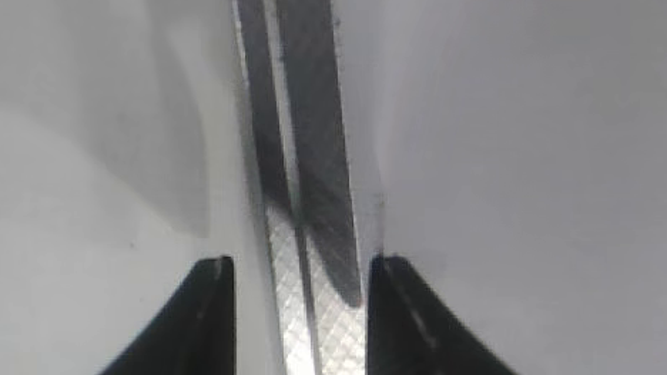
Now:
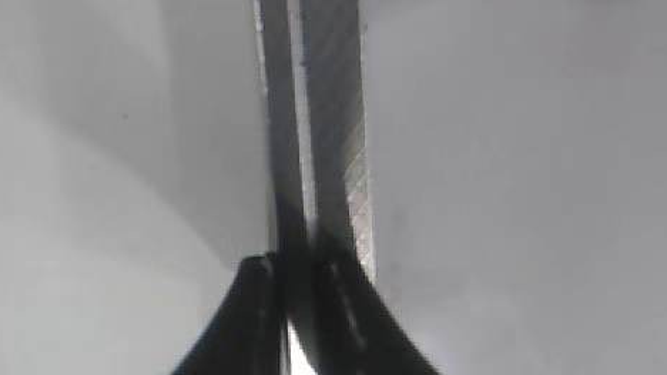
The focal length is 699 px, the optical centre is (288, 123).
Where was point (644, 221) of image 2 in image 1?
[610, 214]
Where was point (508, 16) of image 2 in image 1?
[473, 30]
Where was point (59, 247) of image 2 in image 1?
[78, 252]
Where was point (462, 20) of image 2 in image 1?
[433, 35]
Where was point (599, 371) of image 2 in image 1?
[579, 358]
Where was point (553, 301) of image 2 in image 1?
[531, 291]
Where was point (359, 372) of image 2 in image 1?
on the gripper
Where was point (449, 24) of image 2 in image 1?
[422, 39]
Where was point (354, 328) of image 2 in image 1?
on the gripper
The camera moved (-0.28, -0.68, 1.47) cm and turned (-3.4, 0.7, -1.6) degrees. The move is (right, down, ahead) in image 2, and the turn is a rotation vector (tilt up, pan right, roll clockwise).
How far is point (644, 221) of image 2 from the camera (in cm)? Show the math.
Same point in image 1: (610, 214)
Lens distortion: small
Corrected for the turn = (610, 214) rotated by (3.4, -0.7, 1.6) degrees = (596, 180)
Shift in x = 596 - 644 = -48 px
Pixels from centre = 596 - 288 = 308 px
Depth = (focal length * move right - pixels from centre * move ahead) / shift = (699 * (-0.28) - 308 * 1.47) / (-48) = (-195.72 - 452.76) / (-48) = -648.48 / (-48) = 13.5 cm
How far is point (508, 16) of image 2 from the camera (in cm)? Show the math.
Same point in image 1: (473, 30)
Lens distortion: small
Corrected for the turn = (473, 30) rotated by (3.4, -0.7, 1.6) degrees = (469, -7)
Shift in x = 469 - 508 = -39 px
Pixels from centre = 469 - 288 = 181 px
Depth = (focal length * move right - pixels from centre * move ahead) / shift = (699 * (-0.28) - 181 * 1.47) / (-39) = (-195.72 - 266.07) / (-39) = -461.79 / (-39) = 11.8 cm
